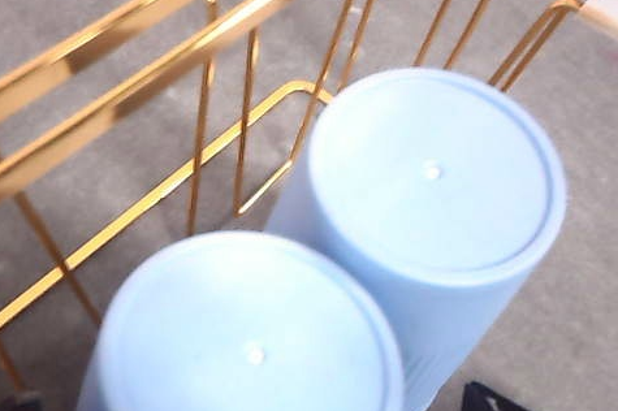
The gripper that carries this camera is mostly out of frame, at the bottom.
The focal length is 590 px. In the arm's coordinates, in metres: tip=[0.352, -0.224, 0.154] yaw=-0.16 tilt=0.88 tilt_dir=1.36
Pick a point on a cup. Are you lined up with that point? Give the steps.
Cup: at (427, 182)
Going straight down, the gripper lands at: (257, 403)
Offset right in the image ≈ 0.035 m
Offset up in the image ≈ 0.040 m
Image right, in the arm's axes = (cos(yaw), sin(yaw)) = (cos(-0.16), sin(-0.16)) = (0.987, -0.159)
Image up, in the arm's axes = (-sin(yaw), cos(yaw)) = (0.159, 0.987)
Move = offset right × image right + offset up × image up = 0.035 × (0.987, -0.159) + 0.040 × (0.159, 0.987) = (0.041, 0.034) m
Goal = tip + move = (0.352, -0.224) + (0.041, 0.034) = (0.393, -0.190) m
Length of the move = √(0.041² + 0.034²) = 0.053 m
Lined up (within 0.02 m)? 0.053 ≥ 0.02, so no
